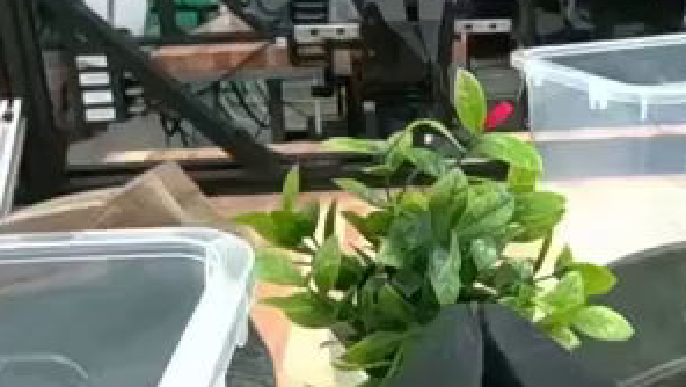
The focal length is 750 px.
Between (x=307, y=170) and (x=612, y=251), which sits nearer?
(x=612, y=251)

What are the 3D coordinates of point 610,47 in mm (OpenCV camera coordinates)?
(226, -123, 620)

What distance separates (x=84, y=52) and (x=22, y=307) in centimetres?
56.3

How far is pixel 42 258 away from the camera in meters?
0.236

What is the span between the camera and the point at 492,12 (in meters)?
0.589

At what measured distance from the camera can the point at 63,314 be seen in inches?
9.51

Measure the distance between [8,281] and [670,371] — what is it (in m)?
0.278

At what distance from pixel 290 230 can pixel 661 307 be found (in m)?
0.252

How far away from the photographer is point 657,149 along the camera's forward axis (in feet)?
1.521

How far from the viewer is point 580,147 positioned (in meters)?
0.513

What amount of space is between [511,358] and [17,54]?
2.428 ft

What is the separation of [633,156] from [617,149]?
12mm

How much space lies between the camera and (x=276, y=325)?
0.502 metres

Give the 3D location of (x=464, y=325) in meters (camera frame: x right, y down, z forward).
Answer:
(0.016, 0.017, 0.096)

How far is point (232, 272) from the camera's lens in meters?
0.219

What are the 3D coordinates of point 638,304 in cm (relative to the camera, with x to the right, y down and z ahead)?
(18.4, 6.9, 45.1)

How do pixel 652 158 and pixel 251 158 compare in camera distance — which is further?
pixel 251 158

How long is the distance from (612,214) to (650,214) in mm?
27

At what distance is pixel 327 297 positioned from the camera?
0.306 metres

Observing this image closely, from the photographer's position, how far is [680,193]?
1.596 feet
